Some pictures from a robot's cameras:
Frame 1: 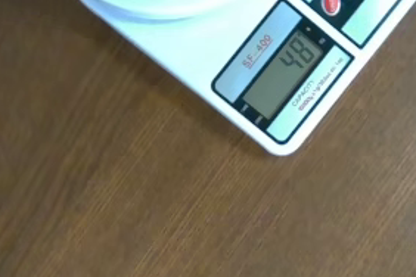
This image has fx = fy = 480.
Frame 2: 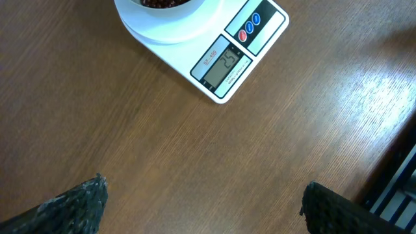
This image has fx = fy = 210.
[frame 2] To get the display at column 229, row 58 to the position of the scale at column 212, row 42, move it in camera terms 2.2 centimeters to the left, 2.1 centimeters up and 0.2 centimeters back.
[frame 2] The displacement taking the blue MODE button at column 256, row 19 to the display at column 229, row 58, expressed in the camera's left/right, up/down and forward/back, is 3.7 centimeters to the left, 5.3 centimeters down and 0.0 centimeters back.
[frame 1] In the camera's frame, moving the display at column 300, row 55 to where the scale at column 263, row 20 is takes 2.2 centimeters to the left, 1.9 centimeters up and 0.2 centimeters back.
